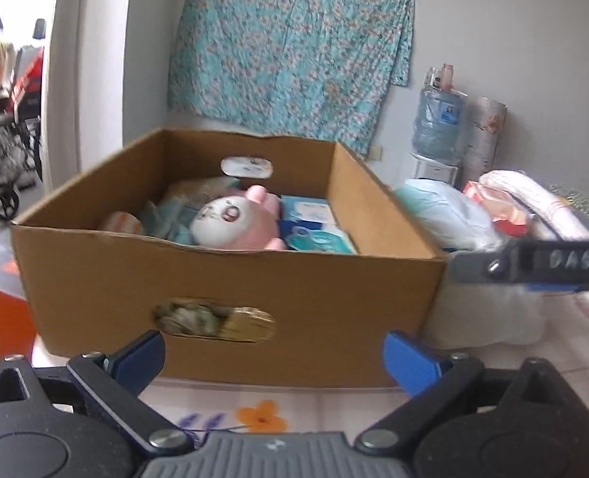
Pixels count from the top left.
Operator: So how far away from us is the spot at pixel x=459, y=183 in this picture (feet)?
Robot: Around 6.3 feet.
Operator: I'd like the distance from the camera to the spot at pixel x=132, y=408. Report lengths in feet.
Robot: Around 0.2 feet.
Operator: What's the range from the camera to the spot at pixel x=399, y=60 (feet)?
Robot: Around 5.9 feet.
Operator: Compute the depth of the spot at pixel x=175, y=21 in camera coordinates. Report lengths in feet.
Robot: Around 5.7 feet.
